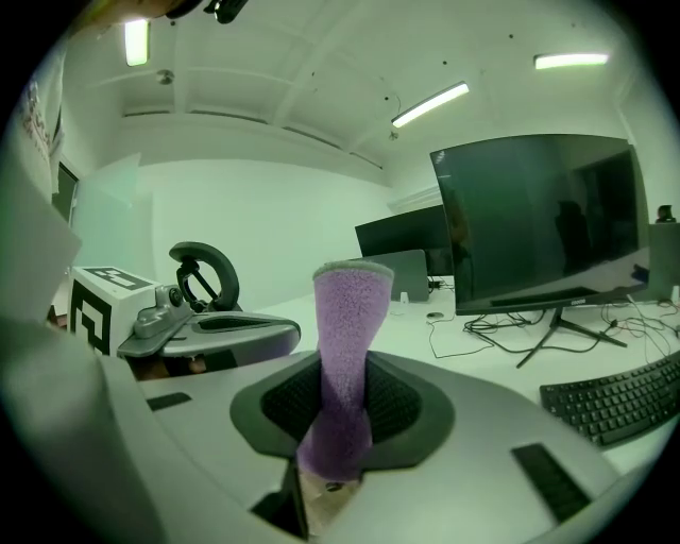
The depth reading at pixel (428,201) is 3.02 m.
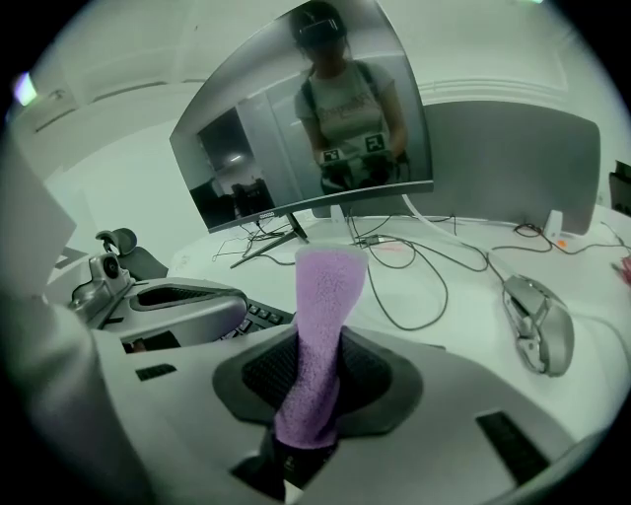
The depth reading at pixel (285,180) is 0.25 m.
